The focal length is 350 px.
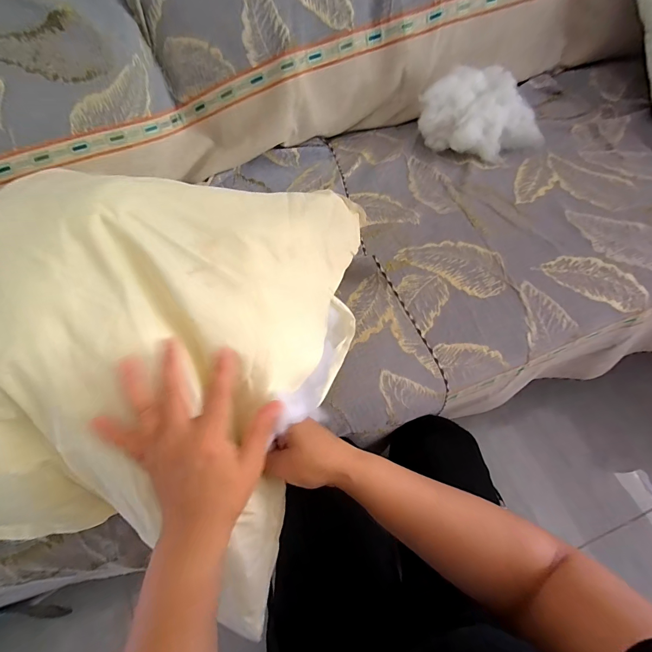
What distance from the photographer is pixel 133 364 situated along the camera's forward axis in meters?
0.284

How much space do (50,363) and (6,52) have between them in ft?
1.978

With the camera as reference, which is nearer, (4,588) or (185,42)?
(4,588)

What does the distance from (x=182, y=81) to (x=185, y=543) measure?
758 millimetres

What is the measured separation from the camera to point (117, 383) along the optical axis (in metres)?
0.286

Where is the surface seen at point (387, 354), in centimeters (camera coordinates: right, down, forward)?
(8.9, 4.1, 51.3)

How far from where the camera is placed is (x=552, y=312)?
538mm

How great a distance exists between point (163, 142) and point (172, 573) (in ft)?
2.354

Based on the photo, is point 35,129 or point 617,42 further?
point 617,42

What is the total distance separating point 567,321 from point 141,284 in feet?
1.905

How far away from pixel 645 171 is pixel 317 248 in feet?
2.268

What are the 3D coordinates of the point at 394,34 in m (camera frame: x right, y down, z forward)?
(0.133, -0.567, 0.686)

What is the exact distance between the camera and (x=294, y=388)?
1.190 feet

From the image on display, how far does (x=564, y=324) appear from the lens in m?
0.536

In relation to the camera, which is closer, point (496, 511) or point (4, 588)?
point (496, 511)

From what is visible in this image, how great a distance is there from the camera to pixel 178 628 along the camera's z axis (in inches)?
10.45

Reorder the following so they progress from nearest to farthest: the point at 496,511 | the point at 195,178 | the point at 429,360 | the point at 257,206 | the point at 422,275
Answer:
the point at 496,511 < the point at 257,206 < the point at 429,360 < the point at 422,275 < the point at 195,178

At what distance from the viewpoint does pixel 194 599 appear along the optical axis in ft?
0.891

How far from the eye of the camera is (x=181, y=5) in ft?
1.960

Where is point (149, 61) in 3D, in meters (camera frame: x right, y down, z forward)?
(-0.322, -0.485, 0.644)

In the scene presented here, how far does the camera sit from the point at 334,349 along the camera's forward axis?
1.540 feet

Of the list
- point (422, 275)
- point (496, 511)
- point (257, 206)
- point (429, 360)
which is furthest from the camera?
point (422, 275)

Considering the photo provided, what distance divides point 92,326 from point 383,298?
387 mm
